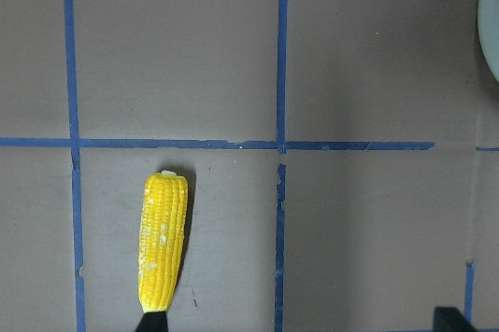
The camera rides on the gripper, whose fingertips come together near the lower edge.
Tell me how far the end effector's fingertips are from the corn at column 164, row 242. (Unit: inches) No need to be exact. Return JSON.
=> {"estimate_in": 13}
